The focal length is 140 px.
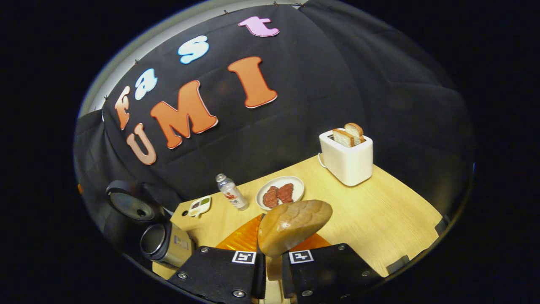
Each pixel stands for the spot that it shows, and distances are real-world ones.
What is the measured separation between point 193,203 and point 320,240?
816 millimetres

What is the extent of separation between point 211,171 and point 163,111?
1.629ft

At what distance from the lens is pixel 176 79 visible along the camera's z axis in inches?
19.06

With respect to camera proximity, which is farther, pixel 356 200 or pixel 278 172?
pixel 278 172

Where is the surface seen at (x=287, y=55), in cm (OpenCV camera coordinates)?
(8.8, -58.1, 51.3)

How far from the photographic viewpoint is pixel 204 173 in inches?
28.72

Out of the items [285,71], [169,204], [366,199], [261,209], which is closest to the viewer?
[366,199]

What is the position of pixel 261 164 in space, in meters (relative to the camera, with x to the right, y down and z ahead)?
(-0.050, 0.060, 0.746)

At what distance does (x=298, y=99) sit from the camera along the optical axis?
0.618 m

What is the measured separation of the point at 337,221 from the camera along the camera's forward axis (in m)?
0.309

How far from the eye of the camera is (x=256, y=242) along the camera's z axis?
0.085 meters

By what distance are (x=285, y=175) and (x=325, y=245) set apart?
581 mm

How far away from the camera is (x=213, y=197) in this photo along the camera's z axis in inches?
27.73

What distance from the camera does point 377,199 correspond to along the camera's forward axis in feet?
0.983

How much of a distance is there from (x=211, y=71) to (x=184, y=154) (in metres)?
0.536

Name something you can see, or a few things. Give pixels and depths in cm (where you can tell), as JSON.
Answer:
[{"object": "small condiment dish", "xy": [199, 206], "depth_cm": 62.9}, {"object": "bottle", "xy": [231, 192], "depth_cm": 48.1}, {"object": "toaster", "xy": [346, 158], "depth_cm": 36.5}, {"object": "metal cylindrical holder", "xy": [165, 245]}]

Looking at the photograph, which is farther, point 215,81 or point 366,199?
point 215,81

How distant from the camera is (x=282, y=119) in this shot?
2.149 ft
